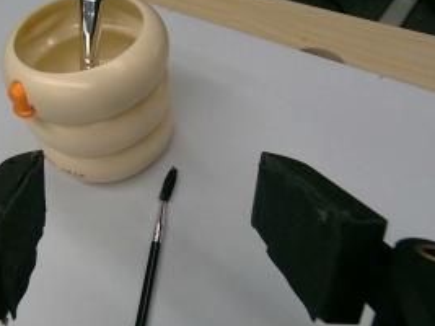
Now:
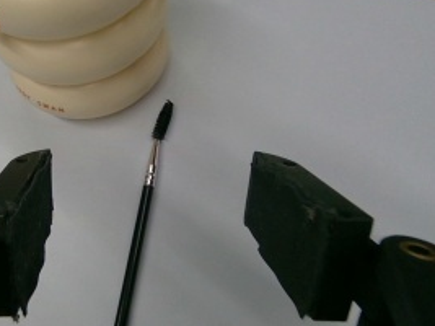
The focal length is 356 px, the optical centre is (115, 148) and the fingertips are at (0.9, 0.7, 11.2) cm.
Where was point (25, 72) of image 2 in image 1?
[53, 145]
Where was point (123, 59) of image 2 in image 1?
[134, 135]
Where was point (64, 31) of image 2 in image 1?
[88, 117]
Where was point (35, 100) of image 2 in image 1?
[60, 166]
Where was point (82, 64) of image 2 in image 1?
[100, 140]
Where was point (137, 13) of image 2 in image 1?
[147, 100]
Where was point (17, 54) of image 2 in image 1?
[48, 132]
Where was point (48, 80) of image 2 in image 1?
[72, 152]
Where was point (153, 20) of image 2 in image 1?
[160, 104]
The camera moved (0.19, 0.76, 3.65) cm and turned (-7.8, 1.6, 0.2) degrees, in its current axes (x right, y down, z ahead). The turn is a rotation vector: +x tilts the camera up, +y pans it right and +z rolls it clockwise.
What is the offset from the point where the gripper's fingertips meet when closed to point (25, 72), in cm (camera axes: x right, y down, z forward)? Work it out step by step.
In image 1: (53, 145)
Lens distortion: small
With the camera's turn undone = (53, 145) rotated by (7.8, -1.6, -0.2) degrees = (42, 96)
Shift in y = 96 - 72 = 24 px
Pixels from centre = 96 - 148 = -52 px
Depth = (focal length × move down - pixels from centre × move ahead) / shift = (356 × 0.76 - (-52) × 3.65) / 24 = (270.56 - (-189.8)) / 24 = 460.36 / 24 = 19.2 cm
Right of the camera = (x - centre x) × depth / focal length = (25 - 115) × 19.2 / 356 = -4.9 cm
Down from the camera = (y - centre y) × depth / focal length = (72 - 148) × 19.2 / 356 = -4.1 cm
Offset = (right, down, depth) - fingertips = (-4.9, -4.1, 19.2) - (0.9, 0.7, 11.2) = (-5.8, -4.8, 8.0) cm
If I closed now, would that point be between the fingertips? no
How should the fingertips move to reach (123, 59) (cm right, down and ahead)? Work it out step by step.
In image 1: (134, 135)
Lens distortion: small
With the camera's turn undone = (134, 135) rotated by (7.8, -1.6, -0.2) degrees = (124, 86)
Shift in y = 86 - 59 = 27 px
Pixels from centre = 86 - 148 = -62 px
Depth = (focal length × move down - pixels from centre × move ahead) / shift = (356 × 0.76 - (-62) × 3.65) / 27 = (270.56 - (-226.3)) / 27 = 496.86 / 27 = 18.4 cm
Right of the camera = (x - centre x) × depth / focal length = (123 - 115) × 18.4 / 356 = 0.4 cm
Down from the camera = (y - centre y) × depth / focal length = (59 - 148) × 18.4 / 356 = -4.6 cm
Offset = (right, down, depth) - fingertips = (0.4, -4.6, 18.4) - (0.9, 0.7, 11.2) = (-0.5, -5.3, 7.2) cm
If I closed now, would that point be between the fingertips? no
